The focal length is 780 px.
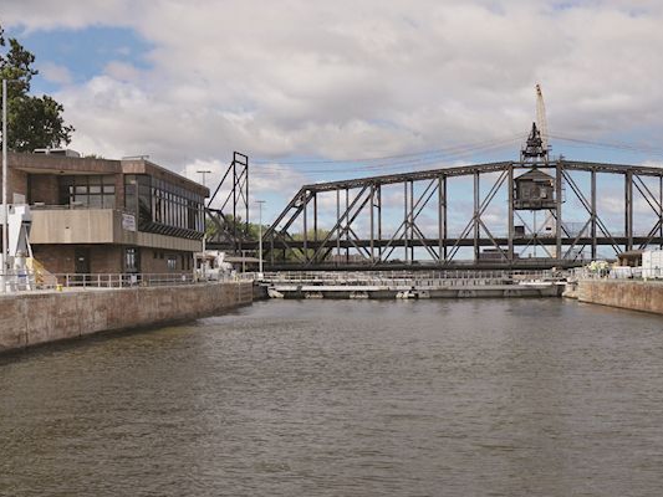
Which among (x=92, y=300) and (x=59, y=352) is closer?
(x=59, y=352)

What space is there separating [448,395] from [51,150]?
51.5 m

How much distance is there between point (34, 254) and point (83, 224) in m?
5.16

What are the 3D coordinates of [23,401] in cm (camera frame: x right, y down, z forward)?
(-1037, 517, 2693)

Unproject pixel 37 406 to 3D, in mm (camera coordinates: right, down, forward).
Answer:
(-9581, 5186, 26123)

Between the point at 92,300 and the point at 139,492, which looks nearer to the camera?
the point at 139,492

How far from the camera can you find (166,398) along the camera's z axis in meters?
27.9

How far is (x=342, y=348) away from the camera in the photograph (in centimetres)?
4380

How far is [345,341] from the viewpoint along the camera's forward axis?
4824cm

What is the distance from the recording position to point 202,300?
2981 inches

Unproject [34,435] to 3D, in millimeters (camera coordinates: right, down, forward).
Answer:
(-8164, 5150, 21984)

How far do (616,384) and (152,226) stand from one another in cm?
4869

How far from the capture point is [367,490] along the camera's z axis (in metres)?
16.8

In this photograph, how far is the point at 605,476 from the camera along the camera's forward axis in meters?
17.2

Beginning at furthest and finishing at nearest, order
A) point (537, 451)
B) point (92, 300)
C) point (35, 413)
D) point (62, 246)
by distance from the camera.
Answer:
point (62, 246) → point (92, 300) → point (35, 413) → point (537, 451)

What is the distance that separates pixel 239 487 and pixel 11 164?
171 feet

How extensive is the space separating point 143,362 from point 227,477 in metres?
20.8

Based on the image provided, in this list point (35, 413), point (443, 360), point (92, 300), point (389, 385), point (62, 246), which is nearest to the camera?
point (35, 413)

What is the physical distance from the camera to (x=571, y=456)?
18993mm

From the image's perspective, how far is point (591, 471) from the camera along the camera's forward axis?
1766 cm

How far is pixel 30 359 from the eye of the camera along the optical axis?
3801cm

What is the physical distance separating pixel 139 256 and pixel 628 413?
5241 centimetres

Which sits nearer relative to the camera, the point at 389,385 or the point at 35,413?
the point at 35,413
